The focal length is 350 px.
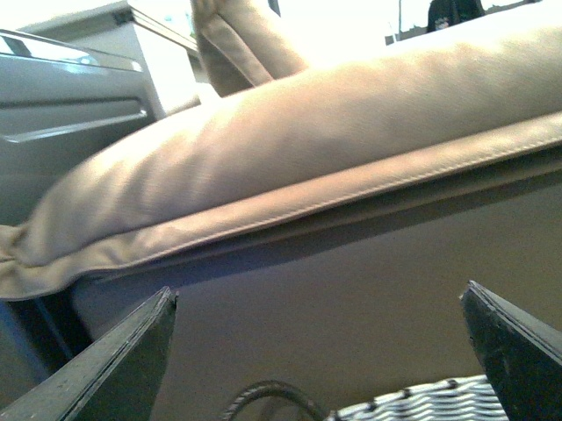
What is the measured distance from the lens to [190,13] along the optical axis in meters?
0.56

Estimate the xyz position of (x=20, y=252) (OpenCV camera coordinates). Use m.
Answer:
(-0.201, 0.029, 0.267)

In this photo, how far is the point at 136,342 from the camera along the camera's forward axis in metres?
0.08

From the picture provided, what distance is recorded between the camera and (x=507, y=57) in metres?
0.27

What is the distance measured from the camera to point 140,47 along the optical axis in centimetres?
79.9

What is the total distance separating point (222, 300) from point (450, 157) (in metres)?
0.22

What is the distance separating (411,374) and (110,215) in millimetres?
307

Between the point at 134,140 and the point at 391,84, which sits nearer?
the point at 391,84

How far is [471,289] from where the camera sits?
0.10 metres

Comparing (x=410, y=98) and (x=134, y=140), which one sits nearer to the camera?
(x=410, y=98)

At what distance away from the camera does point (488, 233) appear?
0.28 meters

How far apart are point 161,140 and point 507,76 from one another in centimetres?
27.6

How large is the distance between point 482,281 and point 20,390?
0.42 m

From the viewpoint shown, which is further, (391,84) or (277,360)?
(277,360)

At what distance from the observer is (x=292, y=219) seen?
262 millimetres

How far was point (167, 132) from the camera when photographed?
29.1 centimetres

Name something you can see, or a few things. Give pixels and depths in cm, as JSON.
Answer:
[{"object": "woven basket", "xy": [421, 399], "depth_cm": 32.7}]

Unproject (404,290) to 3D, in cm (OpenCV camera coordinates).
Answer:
(10.7, 6.7, 30.5)
